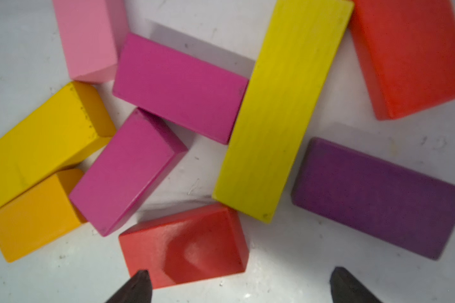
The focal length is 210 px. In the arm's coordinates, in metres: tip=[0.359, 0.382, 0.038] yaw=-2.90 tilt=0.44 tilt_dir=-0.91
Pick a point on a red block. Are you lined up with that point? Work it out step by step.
Red block: pixel (190, 245)
Where the gripper would land: (242, 273)
Error right in the image ≈ -0.026 m
Error up in the image ≈ 0.010 m
Image right, in the arm's axes = (cos(yaw), sin(yaw)) = (cos(-2.90), sin(-2.90)) = (-0.971, -0.239)
Image up, in the arm's axes = (-sin(yaw), cos(yaw)) = (0.239, -0.971)
Move = error right · image right + error up · image up = -0.026 · (-0.971, -0.239) + 0.010 · (0.239, -0.971) = (0.028, -0.003) m
Goal = tip + move = (0.359, 0.382) + (0.028, -0.003) = (0.387, 0.379) m
Distance to move = √(0.028² + (-0.003)²) = 0.028 m
Lined up (within 0.02 m)? 0.028 ≥ 0.02, so no
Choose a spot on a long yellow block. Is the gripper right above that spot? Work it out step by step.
Long yellow block: pixel (311, 15)
Where the gripper would land: (242, 273)
Error right in the image ≈ 0.028 m
Error up in the image ≈ 0.104 m
Image right, in the arm's axes = (cos(yaw), sin(yaw)) = (cos(-2.90), sin(-2.90)) = (-0.971, -0.239)
Image up, in the arm's axes = (-sin(yaw), cos(yaw)) = (0.239, -0.971)
Move = error right · image right + error up · image up = 0.028 · (-0.971, -0.239) + 0.104 · (0.239, -0.971) = (-0.002, -0.108) m
Goal = tip + move = (0.359, 0.382) + (-0.002, -0.108) = (0.357, 0.274) m
Distance to move = √((-0.002)² + (-0.108)²) = 0.108 m
Lined up (within 0.02 m)? 0.108 ≥ 0.02, so no
